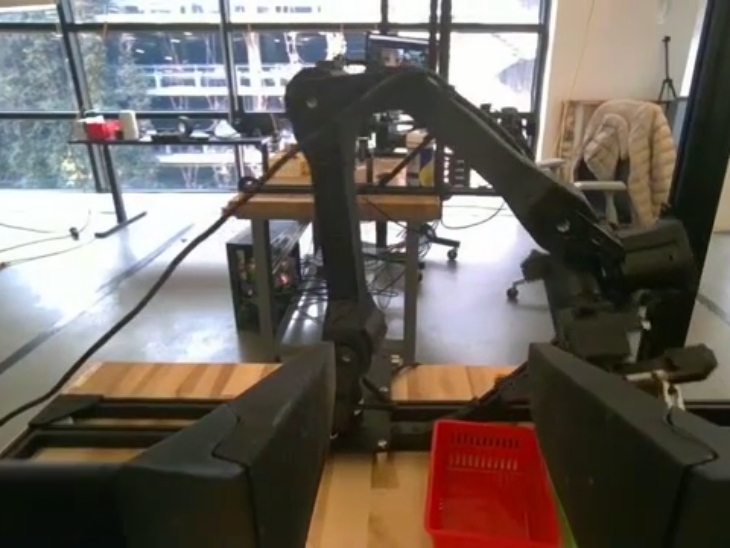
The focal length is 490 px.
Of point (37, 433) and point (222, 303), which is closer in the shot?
point (37, 433)

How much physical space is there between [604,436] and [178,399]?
26.43 inches

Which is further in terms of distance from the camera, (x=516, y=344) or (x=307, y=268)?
(x=307, y=268)

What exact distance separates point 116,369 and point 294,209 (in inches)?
42.65

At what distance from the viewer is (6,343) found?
2.60 metres

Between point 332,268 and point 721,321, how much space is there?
2.70 metres

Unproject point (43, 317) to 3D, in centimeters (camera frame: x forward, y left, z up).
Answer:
(286.6, 181.0, -24.4)

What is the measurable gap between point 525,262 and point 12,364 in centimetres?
268.6

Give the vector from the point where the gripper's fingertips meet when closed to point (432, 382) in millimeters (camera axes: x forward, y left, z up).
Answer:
(599, -82, -137)

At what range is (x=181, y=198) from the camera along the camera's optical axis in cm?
467.9

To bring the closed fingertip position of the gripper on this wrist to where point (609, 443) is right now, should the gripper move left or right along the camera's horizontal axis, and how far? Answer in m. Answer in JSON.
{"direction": "right", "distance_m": 0.020}

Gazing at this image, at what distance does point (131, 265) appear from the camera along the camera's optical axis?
355.0 centimetres

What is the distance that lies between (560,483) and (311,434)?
0.05 meters

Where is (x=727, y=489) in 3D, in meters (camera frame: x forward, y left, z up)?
(0.050, -0.039, -0.023)

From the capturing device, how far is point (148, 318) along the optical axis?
279.2 centimetres

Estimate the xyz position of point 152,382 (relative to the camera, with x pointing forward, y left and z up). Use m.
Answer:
(0.729, 0.306, -0.157)

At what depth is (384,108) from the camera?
1.446 ft

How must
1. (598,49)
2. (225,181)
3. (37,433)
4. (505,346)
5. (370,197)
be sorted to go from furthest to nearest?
(225,181)
(598,49)
(505,346)
(370,197)
(37,433)

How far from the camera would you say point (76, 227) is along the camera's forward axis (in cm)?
422.5

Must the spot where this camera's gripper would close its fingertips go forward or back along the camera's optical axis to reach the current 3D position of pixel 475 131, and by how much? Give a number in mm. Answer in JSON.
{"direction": "forward", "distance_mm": 325}

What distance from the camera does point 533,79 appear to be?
386.4 centimetres

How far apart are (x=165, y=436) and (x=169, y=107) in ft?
14.21

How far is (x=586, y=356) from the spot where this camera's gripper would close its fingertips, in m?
0.36

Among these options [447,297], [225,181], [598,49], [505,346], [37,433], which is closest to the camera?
[37,433]

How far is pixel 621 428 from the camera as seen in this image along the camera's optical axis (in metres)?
0.07

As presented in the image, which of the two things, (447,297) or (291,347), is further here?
(447,297)

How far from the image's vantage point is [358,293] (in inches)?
20.86
